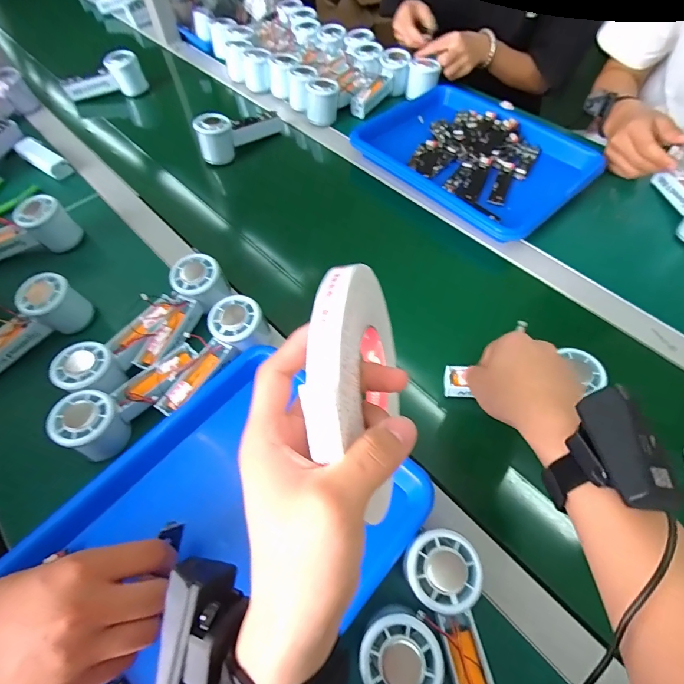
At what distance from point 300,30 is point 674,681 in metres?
1.071

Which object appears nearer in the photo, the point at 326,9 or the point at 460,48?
the point at 460,48

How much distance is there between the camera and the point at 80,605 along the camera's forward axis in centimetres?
23.7

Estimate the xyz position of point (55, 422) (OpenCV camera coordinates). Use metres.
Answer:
(-0.271, 0.076, 0.373)

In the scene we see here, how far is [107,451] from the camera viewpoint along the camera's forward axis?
1.337 feet

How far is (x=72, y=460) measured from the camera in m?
0.534

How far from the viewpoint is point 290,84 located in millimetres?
729

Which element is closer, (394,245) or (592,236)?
(592,236)

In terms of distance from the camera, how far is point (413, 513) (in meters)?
0.359

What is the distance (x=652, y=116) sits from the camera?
1.908 ft

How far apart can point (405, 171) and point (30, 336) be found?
0.561 meters

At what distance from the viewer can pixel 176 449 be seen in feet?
1.357

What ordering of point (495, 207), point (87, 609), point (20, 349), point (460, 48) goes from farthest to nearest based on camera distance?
point (460, 48), point (495, 207), point (20, 349), point (87, 609)

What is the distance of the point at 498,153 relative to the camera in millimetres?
631

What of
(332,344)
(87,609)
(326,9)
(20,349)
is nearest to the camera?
(332,344)

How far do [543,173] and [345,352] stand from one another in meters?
0.597

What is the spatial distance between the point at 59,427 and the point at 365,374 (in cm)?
32.7

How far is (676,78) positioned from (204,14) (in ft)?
3.062

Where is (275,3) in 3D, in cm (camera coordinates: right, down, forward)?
(-14.8, -75.4, 87.8)

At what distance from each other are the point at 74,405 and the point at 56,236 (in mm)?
306

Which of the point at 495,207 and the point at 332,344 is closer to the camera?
the point at 332,344

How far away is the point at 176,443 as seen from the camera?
0.412 m

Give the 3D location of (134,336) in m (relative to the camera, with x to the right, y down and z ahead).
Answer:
(-0.242, -0.007, 0.461)
